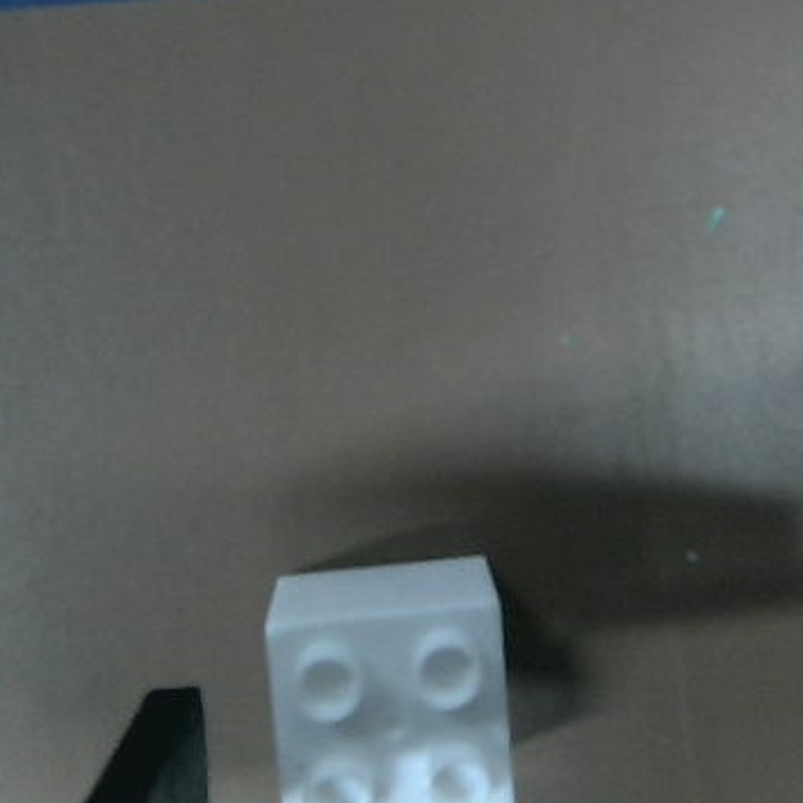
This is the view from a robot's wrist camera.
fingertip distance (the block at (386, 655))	29 millimetres
